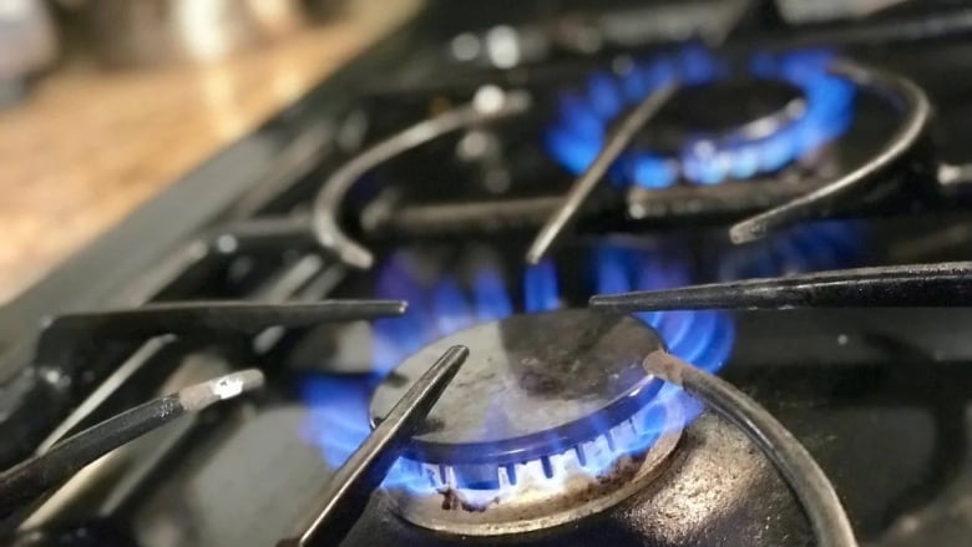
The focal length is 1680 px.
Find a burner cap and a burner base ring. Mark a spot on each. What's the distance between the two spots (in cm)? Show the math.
Burner cap: pixel (533, 425), depth ≈ 41.4 cm
Burner base ring: pixel (536, 497), depth ≈ 41.6 cm
Difference in the image plane ≈ 1.8 cm
Depth difference = 41.6 - 41.4 = 0.2 cm
Straight-line distance = sqrt(difference in the image plane^2 + depth difference^2) = sqrt(1.8^2 + 0.2^2) = 1.8 cm
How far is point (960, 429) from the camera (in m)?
0.43
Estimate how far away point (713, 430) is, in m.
0.44
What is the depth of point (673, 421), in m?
0.43
